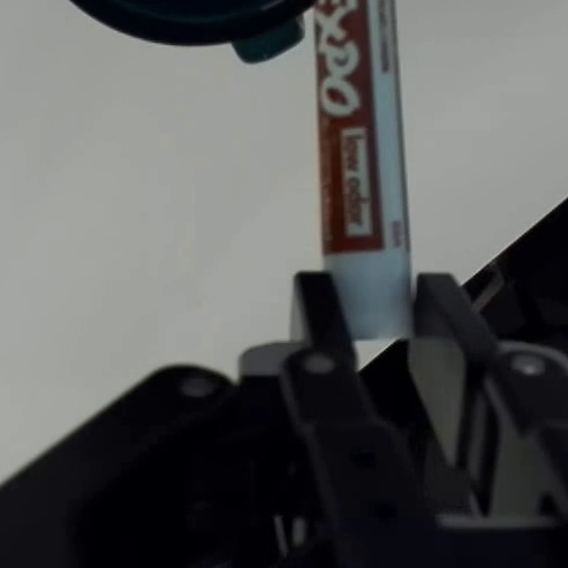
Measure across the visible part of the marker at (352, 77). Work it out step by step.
Real size ≈ 1.7 cm
Endpoints: (316, 79), (399, 75)
Apparent size = √((399 - 316)² + (79 - 75)²) = 83 px
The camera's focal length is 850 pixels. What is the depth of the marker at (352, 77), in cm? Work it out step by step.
Distance from the camera = focal length × real size / apparent size = 850 × 1.7 / 83 = 17.4 cm
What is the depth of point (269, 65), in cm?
40.5
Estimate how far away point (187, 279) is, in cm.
53.1
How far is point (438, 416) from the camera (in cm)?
14.5
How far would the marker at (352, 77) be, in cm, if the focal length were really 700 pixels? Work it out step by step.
Distance from the camera = focal length × real size / apparent size = 700 × 1.7 / 83 = 14.3 cm
